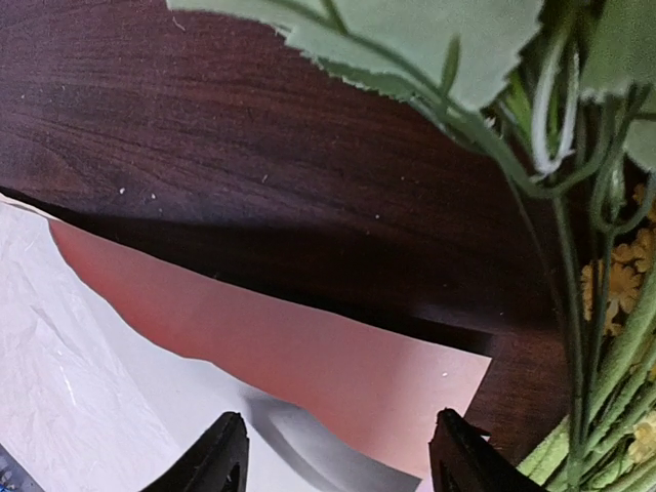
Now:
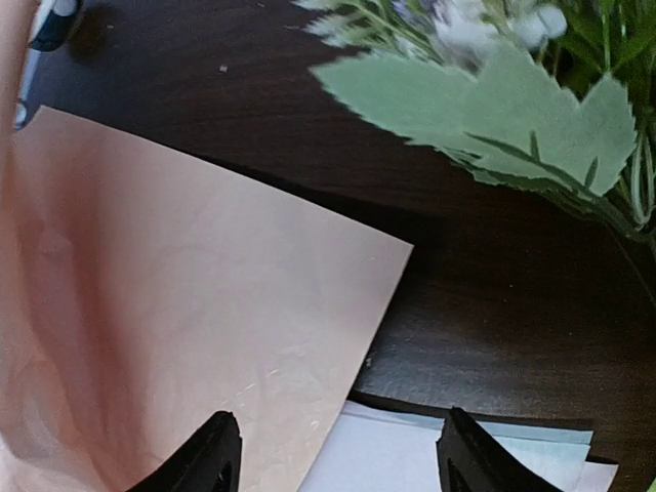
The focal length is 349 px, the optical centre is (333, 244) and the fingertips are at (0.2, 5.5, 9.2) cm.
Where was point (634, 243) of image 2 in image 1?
[528, 196]
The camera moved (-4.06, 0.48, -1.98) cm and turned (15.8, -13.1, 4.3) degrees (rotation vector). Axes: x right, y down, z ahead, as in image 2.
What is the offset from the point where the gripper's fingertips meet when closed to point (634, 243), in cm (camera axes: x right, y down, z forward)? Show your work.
Match in image 1: (528, 196)
Lens distortion: too large to triangulate
Depth ~ 11.2 cm
Right of the camera ~ 13.2 cm
Down from the camera ~ 0.0 cm
From the fingertips = (right, down, depth) - fingertips = (13.2, 0.0, 11.2) - (0.2, 5.5, 9.2) = (13.0, -5.5, 2.0) cm
If I closed now, would that point be between the fingertips? no
